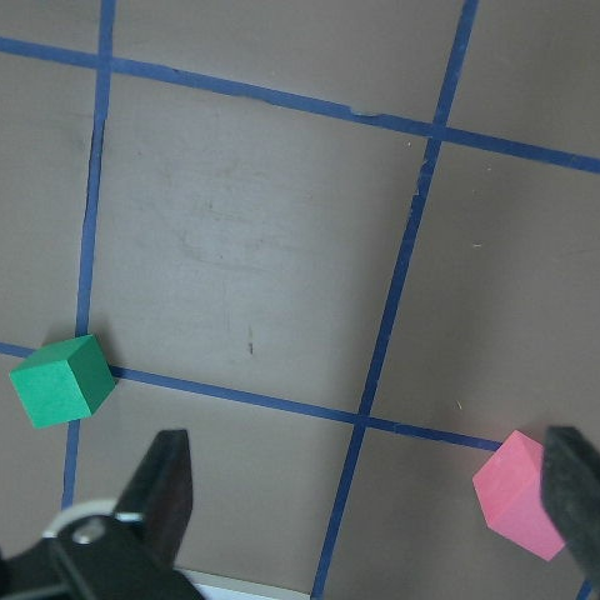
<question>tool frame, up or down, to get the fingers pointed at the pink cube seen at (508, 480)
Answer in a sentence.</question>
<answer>The gripper should go down.</answer>
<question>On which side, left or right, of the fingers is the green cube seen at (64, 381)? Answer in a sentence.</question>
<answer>Pretty sure it's left.</answer>
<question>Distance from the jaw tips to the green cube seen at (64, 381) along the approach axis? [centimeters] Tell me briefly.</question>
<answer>About 26.0 cm along the axis.</answer>
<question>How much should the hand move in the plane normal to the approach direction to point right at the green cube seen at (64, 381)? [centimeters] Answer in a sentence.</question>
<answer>Move 21.0 cm left and 8.0 cm down.</answer>
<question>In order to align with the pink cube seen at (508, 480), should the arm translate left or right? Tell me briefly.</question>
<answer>From what I can see, right.</answer>
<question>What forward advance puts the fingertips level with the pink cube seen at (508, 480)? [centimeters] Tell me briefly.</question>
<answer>Around 27.3 cm forward.</answer>
